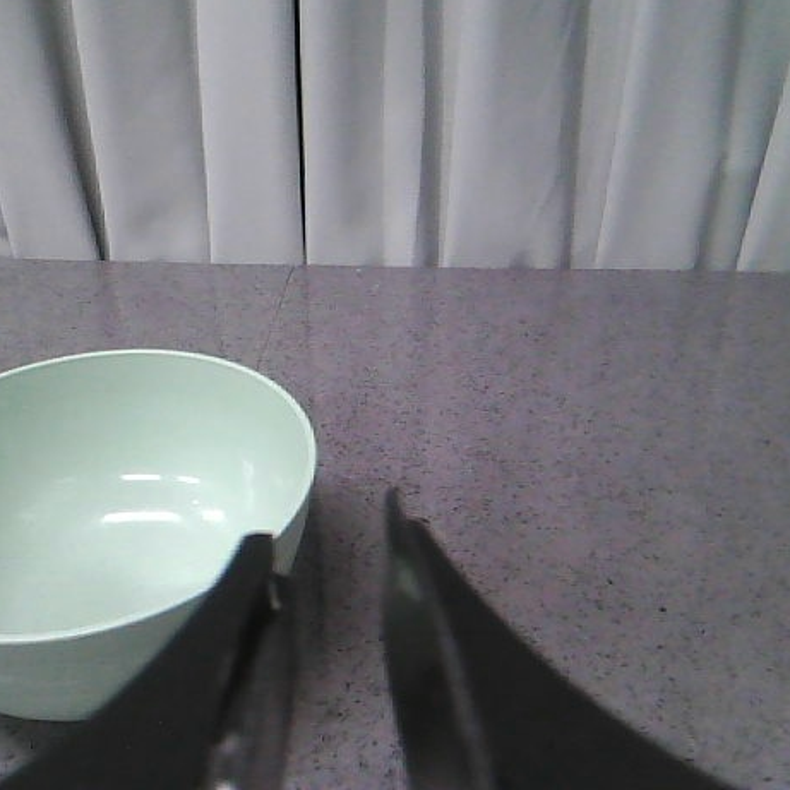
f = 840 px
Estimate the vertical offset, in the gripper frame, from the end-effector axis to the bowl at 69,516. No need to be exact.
It's 0.16 meters down in the gripper's frame.

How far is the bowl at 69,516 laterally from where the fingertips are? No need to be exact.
Roughly 0.14 meters left for the bowl at 69,516.

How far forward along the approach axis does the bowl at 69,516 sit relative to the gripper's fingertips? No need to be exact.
0.29 meters from the fingertips.

